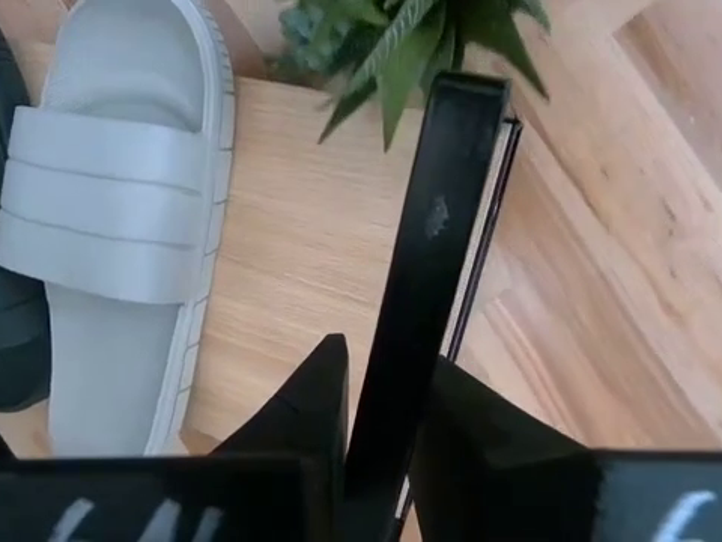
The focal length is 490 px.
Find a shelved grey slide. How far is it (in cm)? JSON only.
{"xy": [121, 145], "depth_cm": 20.2}
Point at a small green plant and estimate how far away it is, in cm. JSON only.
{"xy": [418, 42], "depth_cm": 16.9}
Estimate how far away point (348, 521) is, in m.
0.083
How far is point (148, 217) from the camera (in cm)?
20.7
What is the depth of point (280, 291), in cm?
25.1
